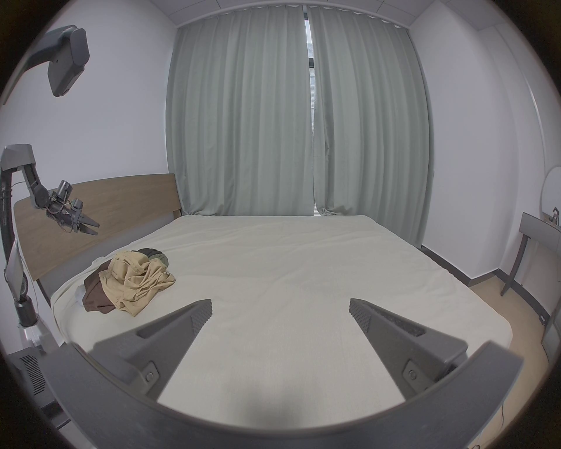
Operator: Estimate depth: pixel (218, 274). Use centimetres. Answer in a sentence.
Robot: From the viewpoint of this photo, pixel (218, 274) is 57.1 cm away.
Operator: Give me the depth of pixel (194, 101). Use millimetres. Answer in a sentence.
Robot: Relative to the camera, pixel (194, 101) sits at a depth of 1137 mm.
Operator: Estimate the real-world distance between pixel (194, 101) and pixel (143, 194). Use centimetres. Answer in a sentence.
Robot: Pixel (194, 101) and pixel (143, 194) are 104.3 cm apart.
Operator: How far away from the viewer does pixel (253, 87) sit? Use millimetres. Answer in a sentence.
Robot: Pixel (253, 87) lies at roughly 1104 mm from the camera.
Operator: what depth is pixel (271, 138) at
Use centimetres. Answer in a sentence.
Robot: Measured from the camera, pixel (271, 138) is 125.4 cm away.
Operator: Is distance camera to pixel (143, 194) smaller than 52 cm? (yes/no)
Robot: no
